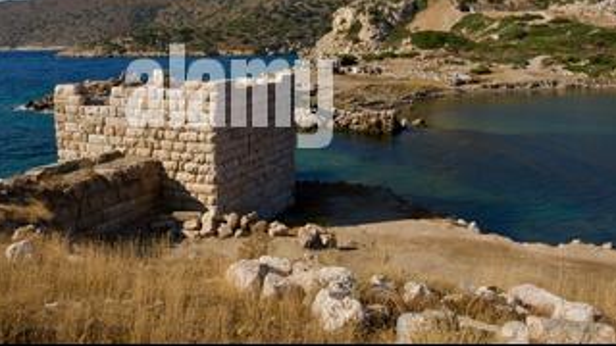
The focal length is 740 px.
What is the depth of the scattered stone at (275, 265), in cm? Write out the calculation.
Edges: (258, 261), (292, 267)
True size ≈ 33.3 cm
Size in pixels = √((292 − 258)² + (267 − 261)²) = 35 px
Depth = focal length × true size ÷ size in pixels = 740 × 33.3 ÷ 35 = 704.1 cm
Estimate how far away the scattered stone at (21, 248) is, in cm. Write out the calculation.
Edges: (4, 252), (34, 247)
True size ≈ 27.2 cm
Size in pixels = √((34 − 4)² + (252 − 247)²) = 30 px
Depth = focal length × true size ÷ size in pixels = 740 × 27.2 ÷ 30 = 670.9 cm
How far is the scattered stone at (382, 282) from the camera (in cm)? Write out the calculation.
Edges: (368, 281), (395, 285)
True size ≈ 23.8 cm
Size in pixels = √((395 − 368)² + (285 − 281)²) = 27 px
Depth = focal length × true size ÷ size in pixels = 740 × 23.8 ÷ 27 = 652.3 cm
